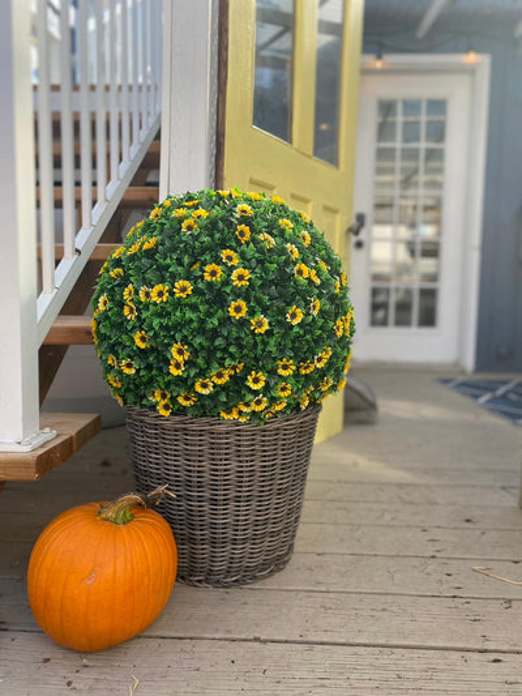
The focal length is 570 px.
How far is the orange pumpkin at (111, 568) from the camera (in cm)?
96.9
